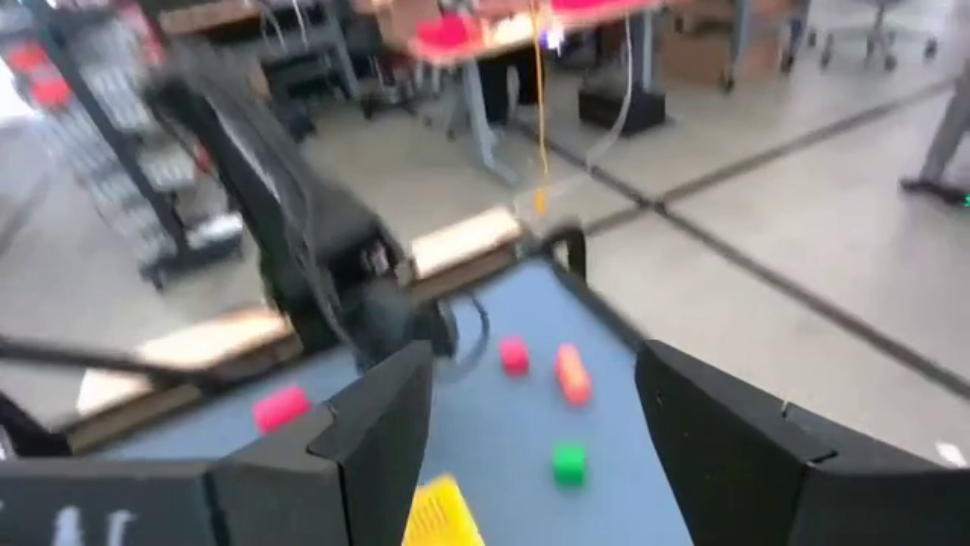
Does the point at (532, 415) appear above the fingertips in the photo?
No.

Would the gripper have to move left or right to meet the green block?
For the green block, it's right.

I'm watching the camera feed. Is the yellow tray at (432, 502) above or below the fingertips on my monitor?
In the picture, the yellow tray at (432, 502) is below the fingertips.

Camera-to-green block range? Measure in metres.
Close to 0.50 m.

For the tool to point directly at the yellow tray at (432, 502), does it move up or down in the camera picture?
Looks like down.

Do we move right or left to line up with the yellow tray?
Left, I think.

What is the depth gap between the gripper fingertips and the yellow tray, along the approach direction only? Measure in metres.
That'd be 0.27 m.

